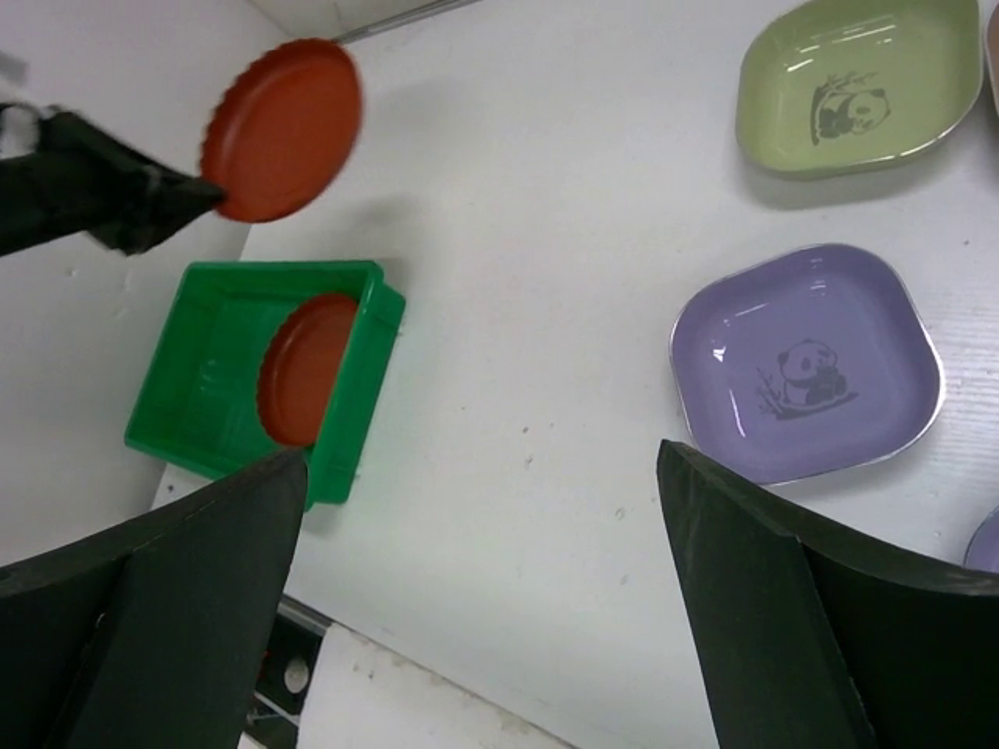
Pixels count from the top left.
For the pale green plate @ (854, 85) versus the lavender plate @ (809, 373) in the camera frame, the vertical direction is up.
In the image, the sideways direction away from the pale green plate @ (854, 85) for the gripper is left.
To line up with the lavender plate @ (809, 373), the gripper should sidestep right.
